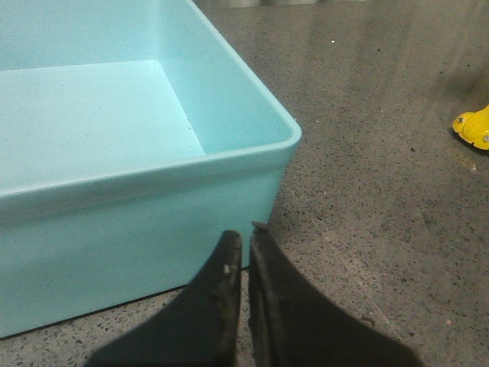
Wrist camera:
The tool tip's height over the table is 9.9 centimetres.
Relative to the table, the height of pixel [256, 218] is 5.4 centimetres.
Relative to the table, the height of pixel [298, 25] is 0.0 centimetres.
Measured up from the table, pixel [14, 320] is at 1.9 centimetres.
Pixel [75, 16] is 5.3 centimetres above the table.
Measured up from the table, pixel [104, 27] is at 4.2 centimetres.
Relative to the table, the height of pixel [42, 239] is 7.3 centimetres.
